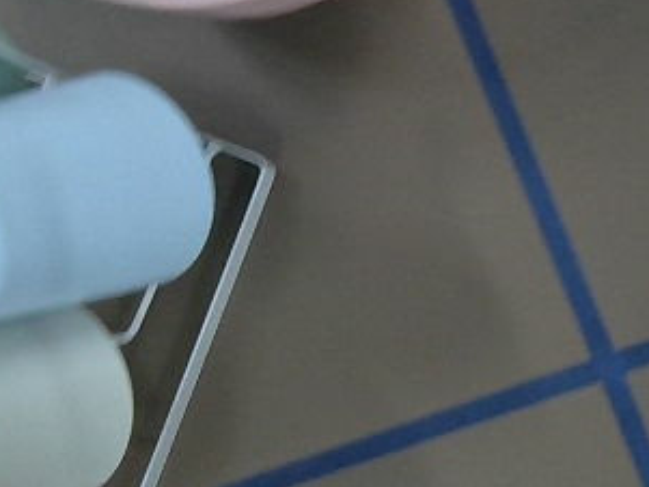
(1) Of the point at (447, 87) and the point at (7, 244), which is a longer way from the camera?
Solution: the point at (447, 87)
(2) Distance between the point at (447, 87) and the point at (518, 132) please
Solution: about 3.5 cm
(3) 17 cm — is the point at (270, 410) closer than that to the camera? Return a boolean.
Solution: false
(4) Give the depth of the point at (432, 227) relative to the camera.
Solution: about 40.8 cm
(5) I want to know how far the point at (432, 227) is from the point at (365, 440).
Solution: about 9.1 cm
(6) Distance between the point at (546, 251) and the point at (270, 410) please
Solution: about 13.1 cm
